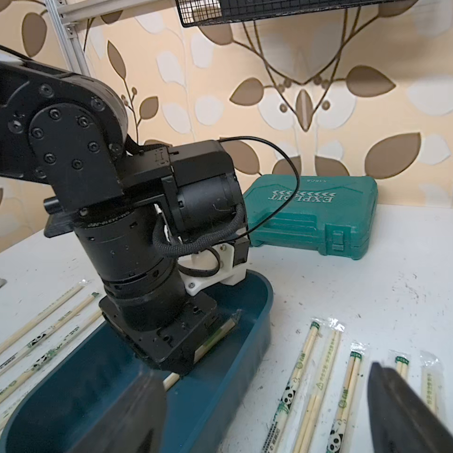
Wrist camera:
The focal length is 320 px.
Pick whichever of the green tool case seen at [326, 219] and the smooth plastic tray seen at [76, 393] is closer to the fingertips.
the smooth plastic tray
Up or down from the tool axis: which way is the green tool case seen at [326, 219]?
down
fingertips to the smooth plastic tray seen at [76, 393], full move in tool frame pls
187 mm to the left / 204 mm down / 144 mm forward
